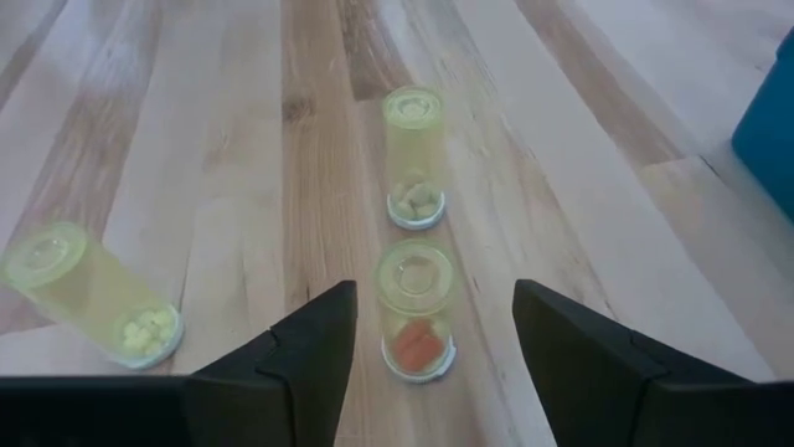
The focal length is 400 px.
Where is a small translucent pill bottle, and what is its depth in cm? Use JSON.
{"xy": [58, 266], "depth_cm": 11.5}
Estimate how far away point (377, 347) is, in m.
0.16
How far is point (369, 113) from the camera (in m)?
0.23
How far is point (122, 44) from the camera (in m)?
0.29
